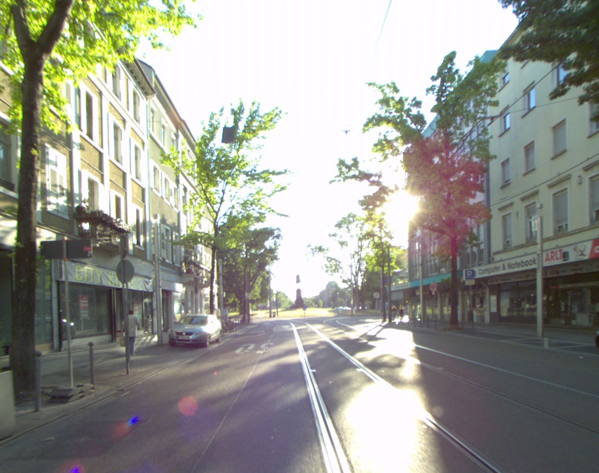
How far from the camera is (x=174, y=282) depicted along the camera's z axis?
96.2ft

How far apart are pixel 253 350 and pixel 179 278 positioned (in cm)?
1719

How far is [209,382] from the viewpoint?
28.7 feet

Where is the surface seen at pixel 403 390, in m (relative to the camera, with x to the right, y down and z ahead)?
(2.09, 3.11, 7.64)

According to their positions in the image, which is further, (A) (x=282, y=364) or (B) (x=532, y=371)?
(A) (x=282, y=364)

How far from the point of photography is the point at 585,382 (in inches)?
328

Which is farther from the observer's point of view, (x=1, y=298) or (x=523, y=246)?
(x=523, y=246)

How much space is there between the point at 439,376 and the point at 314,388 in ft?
10.8

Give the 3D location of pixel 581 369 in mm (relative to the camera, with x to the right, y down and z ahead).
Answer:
(7228, 3453, 10030)

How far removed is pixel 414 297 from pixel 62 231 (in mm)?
38148

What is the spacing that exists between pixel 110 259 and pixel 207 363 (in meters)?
9.29

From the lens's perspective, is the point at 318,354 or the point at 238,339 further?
the point at 238,339

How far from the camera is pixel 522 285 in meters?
27.7

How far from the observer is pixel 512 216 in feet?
88.4

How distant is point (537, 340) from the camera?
57.4ft

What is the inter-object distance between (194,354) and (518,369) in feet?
36.5

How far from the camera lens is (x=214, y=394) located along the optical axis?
752 cm

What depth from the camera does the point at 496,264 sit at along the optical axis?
28113mm

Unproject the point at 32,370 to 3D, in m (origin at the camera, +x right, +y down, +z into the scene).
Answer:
(-4.30, 2.12, 5.82)

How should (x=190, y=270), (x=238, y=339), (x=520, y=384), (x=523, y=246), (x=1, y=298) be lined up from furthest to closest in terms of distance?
1. (x=190, y=270)
2. (x=523, y=246)
3. (x=238, y=339)
4. (x=1, y=298)
5. (x=520, y=384)

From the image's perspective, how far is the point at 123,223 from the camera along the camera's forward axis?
21.2 metres

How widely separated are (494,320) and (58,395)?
1087 inches

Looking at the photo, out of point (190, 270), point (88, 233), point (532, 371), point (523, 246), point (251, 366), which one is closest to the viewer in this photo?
point (532, 371)
